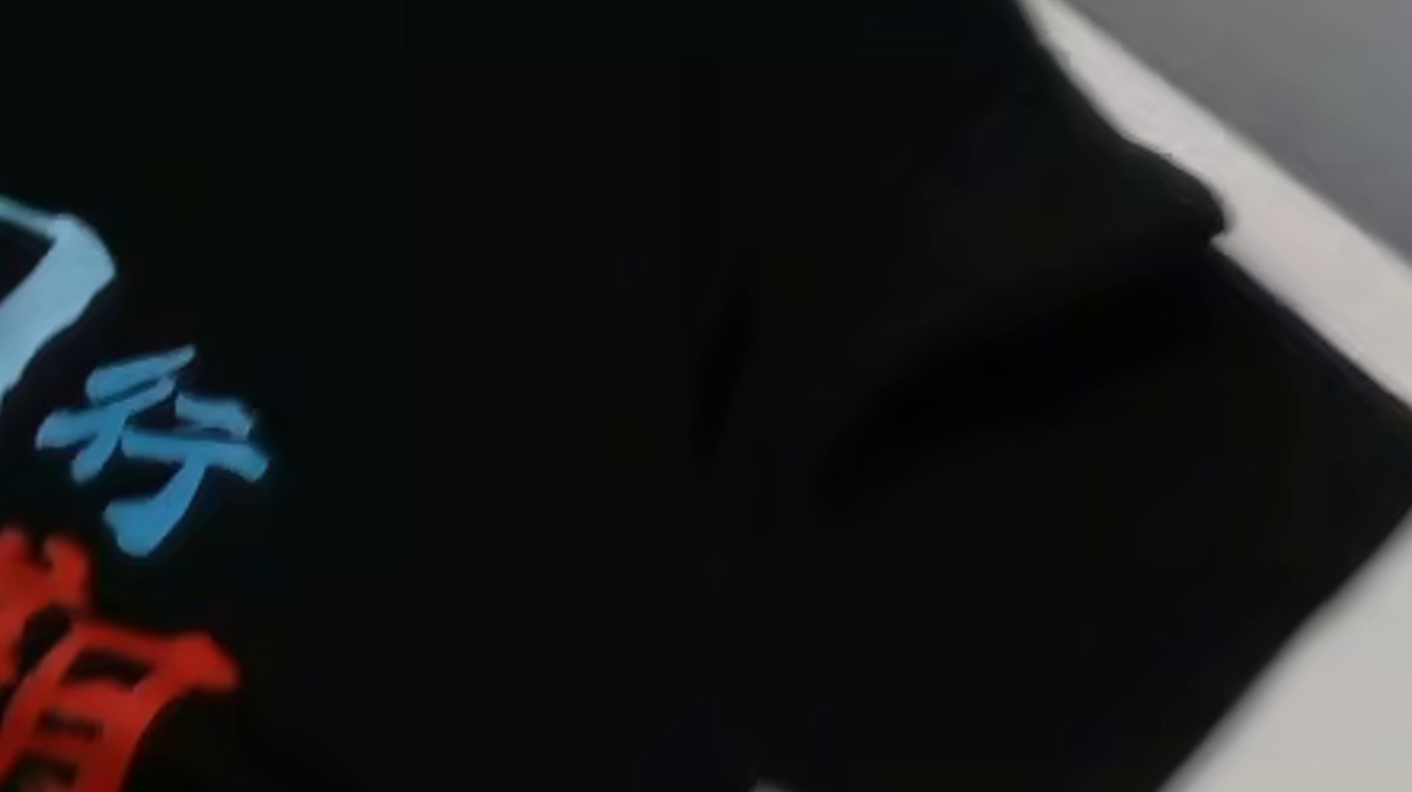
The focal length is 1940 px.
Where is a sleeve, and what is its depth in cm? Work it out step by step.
Location: (1087, 471)
Edges: (803, 324), (1237, 696)
Apparent span = √((1237 − 803)² + (696 − 324)²) = 572 px
True span ≈ 14.3 cm
Distance = focal length × true span / apparent span = 1940 × 14.3 / 572 = 48.5 cm
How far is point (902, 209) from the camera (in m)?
0.49
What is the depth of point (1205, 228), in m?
0.50
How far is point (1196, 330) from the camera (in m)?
0.51
